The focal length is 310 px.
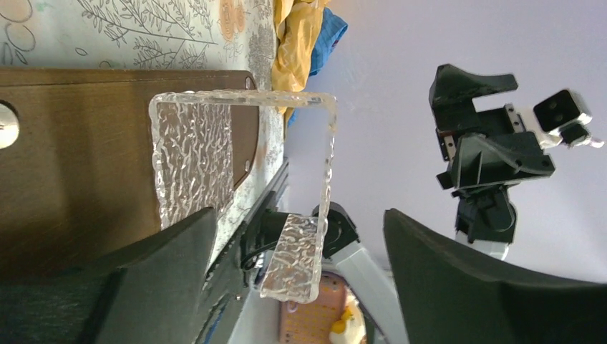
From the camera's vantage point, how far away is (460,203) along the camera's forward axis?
1.561ft

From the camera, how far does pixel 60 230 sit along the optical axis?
3.79 inches

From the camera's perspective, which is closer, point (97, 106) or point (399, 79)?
point (97, 106)

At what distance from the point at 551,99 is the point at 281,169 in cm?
48.6

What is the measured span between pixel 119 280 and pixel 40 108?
5.6 cm

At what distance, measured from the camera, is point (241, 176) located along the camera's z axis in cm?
28.9

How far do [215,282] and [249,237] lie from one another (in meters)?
0.097

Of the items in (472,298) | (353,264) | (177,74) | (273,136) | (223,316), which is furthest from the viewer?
(273,136)

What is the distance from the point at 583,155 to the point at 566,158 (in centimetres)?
3.6

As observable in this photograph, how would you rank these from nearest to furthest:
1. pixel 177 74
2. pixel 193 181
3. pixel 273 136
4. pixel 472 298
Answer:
1. pixel 472 298
2. pixel 177 74
3. pixel 193 181
4. pixel 273 136

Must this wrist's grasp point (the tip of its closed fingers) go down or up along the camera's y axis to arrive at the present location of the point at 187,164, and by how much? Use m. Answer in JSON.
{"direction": "up", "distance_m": 0.025}

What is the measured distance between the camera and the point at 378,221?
0.827 m

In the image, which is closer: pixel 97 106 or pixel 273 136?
pixel 97 106

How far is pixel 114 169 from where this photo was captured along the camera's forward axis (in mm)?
118

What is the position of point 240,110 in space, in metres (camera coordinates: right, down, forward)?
(-0.055, -0.055, 0.261)

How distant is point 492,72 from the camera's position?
0.695m

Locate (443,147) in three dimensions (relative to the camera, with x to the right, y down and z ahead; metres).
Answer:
(0.176, -0.036, 0.391)

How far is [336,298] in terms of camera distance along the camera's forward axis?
733 millimetres

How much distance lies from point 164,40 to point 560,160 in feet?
2.871

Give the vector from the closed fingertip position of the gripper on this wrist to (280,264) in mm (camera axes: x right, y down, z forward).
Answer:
(-12, 33, 31)

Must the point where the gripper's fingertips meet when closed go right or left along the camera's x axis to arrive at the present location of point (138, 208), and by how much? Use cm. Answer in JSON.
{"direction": "left", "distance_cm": 7.2}

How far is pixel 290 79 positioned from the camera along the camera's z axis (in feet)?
1.692

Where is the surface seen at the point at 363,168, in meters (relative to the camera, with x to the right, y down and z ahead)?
(0.150, -0.019, 0.786)

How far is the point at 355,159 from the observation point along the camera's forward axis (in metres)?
0.781

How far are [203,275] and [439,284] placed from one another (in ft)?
0.310

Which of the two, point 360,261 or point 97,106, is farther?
point 360,261

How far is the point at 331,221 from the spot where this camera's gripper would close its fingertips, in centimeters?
30.4
